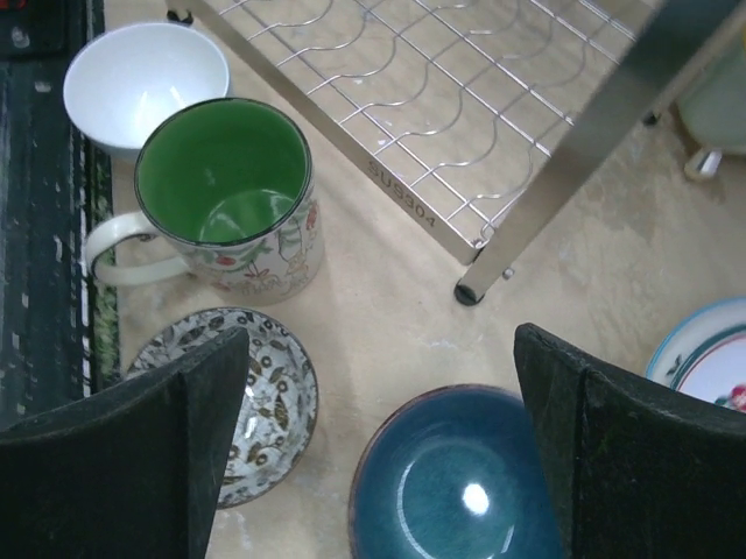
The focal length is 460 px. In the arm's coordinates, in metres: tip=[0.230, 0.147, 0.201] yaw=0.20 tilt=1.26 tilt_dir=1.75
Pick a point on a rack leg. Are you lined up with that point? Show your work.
Rack leg: pixel (688, 26)
Where the gripper would land if lowered vertically: (364, 403)
Offset right in the picture ≈ 0.088 m
Offset up in the picture ≈ 0.077 m
Picture right, in the arm's axes = (cos(yaw), sin(yaw)) = (cos(0.20), sin(0.20)) = (0.980, 0.199)
Picture up, in the arm's axes = (-sin(yaw), cos(yaw)) = (-0.199, 0.980)
Move = offset right × picture right + offset up × picture up = 0.088 × (0.980, 0.199) + 0.077 × (-0.199, 0.980) = (0.071, 0.093) m
New position = tip + move = (0.230, 0.147) + (0.071, 0.093) = (0.301, 0.240) m
Distance to move = √(0.071² + 0.093²) = 0.117 m
Lined up (within 0.02 m)? 0.117 ≥ 0.02, so no
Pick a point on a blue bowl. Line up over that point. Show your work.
Blue bowl: pixel (449, 486)
Where the gripper would land if lowered vertically: (364, 403)
Offset right in the picture ≈ 0.056 m
Offset up in the picture ≈ -0.055 m
Picture right, in the arm's axes = (cos(yaw), sin(yaw)) = (cos(0.20), sin(0.20)) = (0.980, 0.199)
Picture up, in the arm's axes = (-sin(yaw), cos(yaw)) = (-0.199, 0.980)
Move = offset right × picture right + offset up × picture up = 0.056 × (0.980, 0.199) + (-0.055) × (-0.199, 0.980) = (0.066, -0.043) m
New position = tip + move = (0.230, 0.147) + (0.066, -0.043) = (0.296, 0.104) m
Distance to move = √(0.066² + (-0.043)²) = 0.079 m
Lined up already (within 0.02 m)? 0.079 ≥ 0.02, so no
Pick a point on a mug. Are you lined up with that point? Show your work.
Mug: pixel (224, 171)
Where the gripper would land if lowered vertically: (364, 403)
Offset right in the picture ≈ -0.104 m
Offset up in the picture ≈ 0.158 m
Picture right, in the arm's axes = (cos(yaw), sin(yaw)) = (cos(0.20), sin(0.20)) = (0.980, 0.199)
Picture up, in the arm's axes = (-sin(yaw), cos(yaw)) = (-0.199, 0.980)
Move = offset right × picture right + offset up × picture up = -0.104 × (0.980, 0.199) + 0.158 × (-0.199, 0.980) = (-0.133, 0.134) m
New position = tip + move = (0.230, 0.147) + (-0.133, 0.134) = (0.097, 0.281) m
Distance to move = √((-0.133)² + 0.134²) = 0.189 m
Lined up (within 0.02 m)? 0.189 ≥ 0.02, so no
